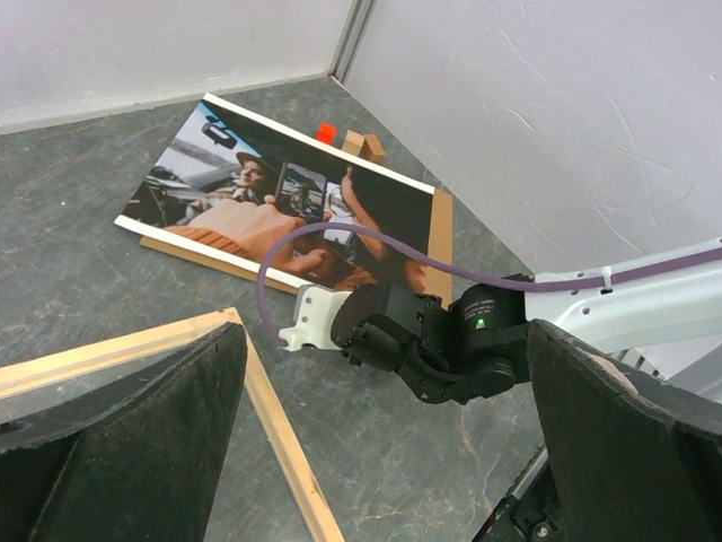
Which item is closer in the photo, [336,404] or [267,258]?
[336,404]

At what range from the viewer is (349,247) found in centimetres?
68.7

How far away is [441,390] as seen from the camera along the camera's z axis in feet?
1.333

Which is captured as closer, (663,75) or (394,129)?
(663,75)

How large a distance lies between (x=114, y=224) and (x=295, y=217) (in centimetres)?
22.1

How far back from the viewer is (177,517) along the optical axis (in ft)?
0.338

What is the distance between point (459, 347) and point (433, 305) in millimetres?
46

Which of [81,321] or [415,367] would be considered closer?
[415,367]

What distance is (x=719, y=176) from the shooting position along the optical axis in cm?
59.9

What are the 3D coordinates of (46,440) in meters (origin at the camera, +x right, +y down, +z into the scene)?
(-0.043, 0.023, 0.069)

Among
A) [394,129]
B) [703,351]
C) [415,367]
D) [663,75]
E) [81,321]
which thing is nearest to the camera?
[415,367]

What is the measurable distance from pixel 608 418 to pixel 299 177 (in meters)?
0.679

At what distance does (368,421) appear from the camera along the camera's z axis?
0.545 m

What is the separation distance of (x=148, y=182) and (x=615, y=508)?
646 millimetres

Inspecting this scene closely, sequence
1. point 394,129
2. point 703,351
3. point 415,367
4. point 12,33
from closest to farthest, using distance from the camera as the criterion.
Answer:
point 415,367, point 12,33, point 703,351, point 394,129

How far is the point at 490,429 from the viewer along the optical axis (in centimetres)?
59.4

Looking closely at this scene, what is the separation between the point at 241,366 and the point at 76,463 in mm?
77

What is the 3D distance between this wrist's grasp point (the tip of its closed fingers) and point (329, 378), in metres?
0.427

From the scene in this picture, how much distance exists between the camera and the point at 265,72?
2.782ft

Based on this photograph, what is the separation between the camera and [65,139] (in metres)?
0.630

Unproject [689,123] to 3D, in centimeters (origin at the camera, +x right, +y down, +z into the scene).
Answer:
(42.5, -19.1, 60.1)

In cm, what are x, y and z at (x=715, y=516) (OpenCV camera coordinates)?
(4.7, 3.2, 6.1)

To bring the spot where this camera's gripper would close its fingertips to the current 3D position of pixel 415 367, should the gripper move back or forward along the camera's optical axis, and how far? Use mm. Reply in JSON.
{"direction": "forward", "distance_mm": 249}

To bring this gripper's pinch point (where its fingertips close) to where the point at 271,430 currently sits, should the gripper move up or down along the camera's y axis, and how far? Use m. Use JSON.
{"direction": "down", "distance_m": 0.141}

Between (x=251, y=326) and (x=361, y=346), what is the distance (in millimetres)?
215

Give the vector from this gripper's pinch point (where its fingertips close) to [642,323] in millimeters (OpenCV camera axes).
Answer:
(185, 17, 172)

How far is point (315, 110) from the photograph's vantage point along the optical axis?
85.5 cm
